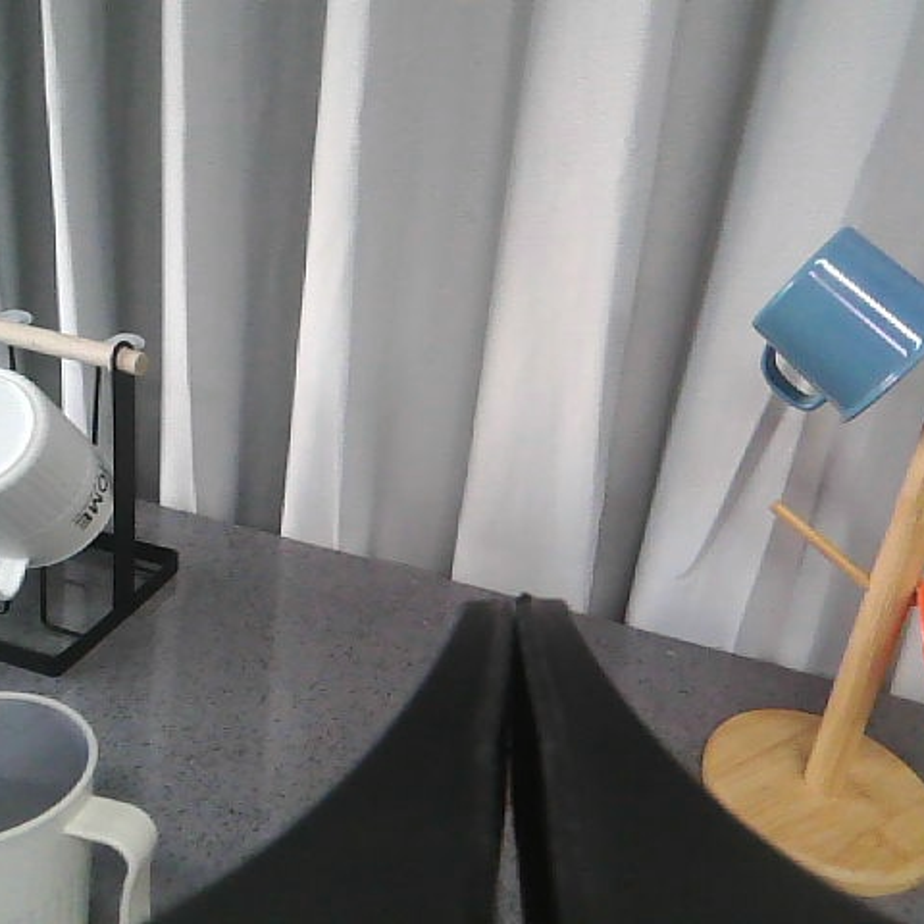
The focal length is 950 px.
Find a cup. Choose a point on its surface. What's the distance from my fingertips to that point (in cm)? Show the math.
Where the fingertips would meet: at (533, 699), depth ≈ 11.7 cm
Cup: at (851, 322), depth ≈ 42.8 cm
Forward = object depth - fingertip depth = 42.8 - 11.7 = 31.1 cm
Right of the fingertips ≈ 15.1 cm
Down from the fingertips ≈ -8.5 cm
Total distance = √(forward² + right² + down²) = √(31.1² + 15.1² + (-8.5)²) = 35.6 cm
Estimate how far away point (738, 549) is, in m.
0.64
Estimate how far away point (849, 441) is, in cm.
60.7
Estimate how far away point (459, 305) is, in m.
0.66
